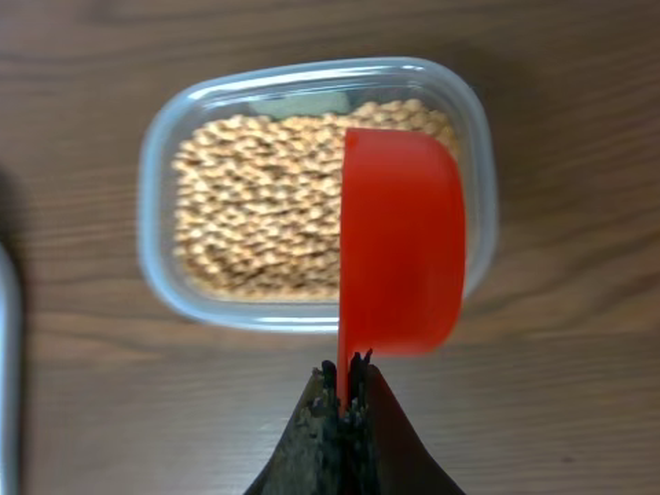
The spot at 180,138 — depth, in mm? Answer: The depth of the spot at 180,138 is 220 millimeters.
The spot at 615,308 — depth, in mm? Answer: The depth of the spot at 615,308 is 234 millimeters.
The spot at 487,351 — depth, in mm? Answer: The depth of the spot at 487,351 is 243 millimeters.
